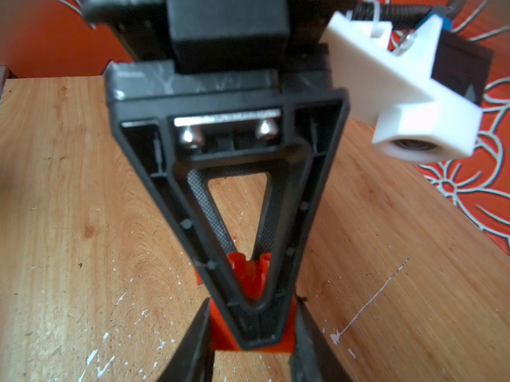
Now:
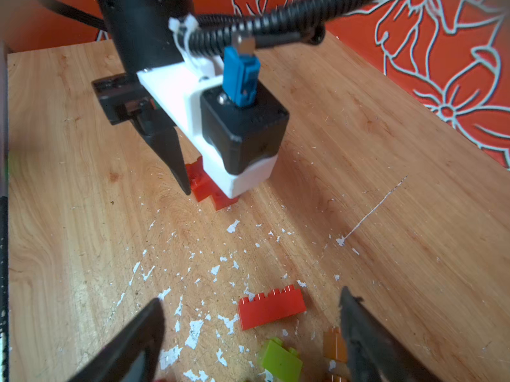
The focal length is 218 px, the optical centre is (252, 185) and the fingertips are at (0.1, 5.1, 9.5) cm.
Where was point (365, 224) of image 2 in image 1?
[363, 316]
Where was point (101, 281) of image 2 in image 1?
[44, 375]
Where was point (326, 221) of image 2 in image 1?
[320, 309]
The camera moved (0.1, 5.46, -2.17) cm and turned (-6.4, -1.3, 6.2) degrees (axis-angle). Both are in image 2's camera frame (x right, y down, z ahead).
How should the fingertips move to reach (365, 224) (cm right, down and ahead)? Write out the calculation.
Same point in image 1: (363, 316)
Lens distortion: small, but non-square pixels can throw off triangulation
Estimated depth: about 30.1 cm
Right of the camera: about 15.7 cm
Down from the camera: about 5.0 cm
From the fingertips = (right, down, depth) - fingertips = (15.7, 5.0, 30.1) - (0.1, 5.1, 9.5) = (15.6, -0.1, 20.6) cm
Between the fingers? no
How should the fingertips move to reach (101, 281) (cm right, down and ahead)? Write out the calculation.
Same point in image 1: (44, 375)
Lens distortion: small
Corrected for the turn = (44, 375) rotated by (6.4, 1.3, -6.2) degrees = (89, 351)
Disparity in y = 351 - 281 = 70 px
Pixels from centre = 351 - 185 = 166 px
Depth = (focal length * move down - pixels from centre * move ahead) / disparity = (218 * 5.46 - 166 * (-2.17)) / 70 = (1190.28 - (-360.22)) / 70 = 1550.5 / 70 = 22.1 cm
Right of the camera: about -15.3 cm
Down from the camera: about 9.1 cm
From the fingertips = (right, down, depth) - fingertips = (-15.3, 9.1, 22.1) - (0.1, 5.1, 9.5) = (-15.4, 4.0, 12.6) cm
Between the fingers? no
